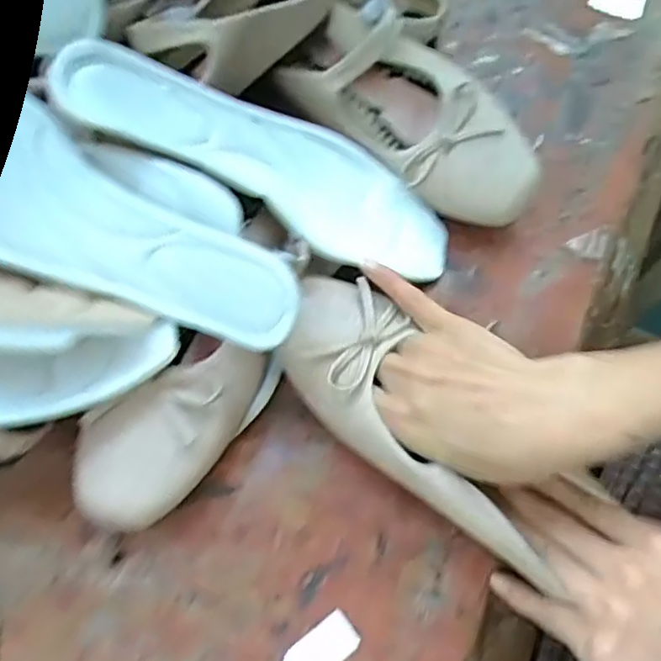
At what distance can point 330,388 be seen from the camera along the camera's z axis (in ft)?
1.119

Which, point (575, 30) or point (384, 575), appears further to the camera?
point (575, 30)

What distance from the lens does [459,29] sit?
1.609 feet

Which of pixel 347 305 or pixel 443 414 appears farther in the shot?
pixel 347 305

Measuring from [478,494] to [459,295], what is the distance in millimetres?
142

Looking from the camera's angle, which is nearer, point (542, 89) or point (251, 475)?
point (251, 475)

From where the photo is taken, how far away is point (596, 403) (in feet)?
0.958

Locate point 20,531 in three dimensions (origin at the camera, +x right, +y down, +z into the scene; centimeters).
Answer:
(-17.5, 11.3, 35.8)

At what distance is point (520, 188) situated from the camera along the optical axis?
1.322 feet

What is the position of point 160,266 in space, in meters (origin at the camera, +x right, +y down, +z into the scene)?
(-0.087, -0.033, 0.327)

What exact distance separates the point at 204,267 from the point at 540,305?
217 mm

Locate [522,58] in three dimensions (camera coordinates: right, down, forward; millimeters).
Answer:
(146, -207, 485)

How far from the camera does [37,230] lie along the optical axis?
32.1 centimetres

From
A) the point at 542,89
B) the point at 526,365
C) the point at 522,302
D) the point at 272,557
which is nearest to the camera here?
the point at 526,365

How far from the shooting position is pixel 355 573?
0.350 meters

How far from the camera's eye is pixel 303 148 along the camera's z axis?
0.383 m

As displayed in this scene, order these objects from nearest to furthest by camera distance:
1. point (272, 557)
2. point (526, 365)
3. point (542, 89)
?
point (526, 365) < point (272, 557) < point (542, 89)

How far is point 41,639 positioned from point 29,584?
30mm

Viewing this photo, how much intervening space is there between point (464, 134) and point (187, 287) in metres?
0.200

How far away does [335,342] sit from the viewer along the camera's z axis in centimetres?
34.9

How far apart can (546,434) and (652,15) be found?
0.384 meters

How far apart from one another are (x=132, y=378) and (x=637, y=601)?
0.848 ft

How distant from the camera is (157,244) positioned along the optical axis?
32.4 cm
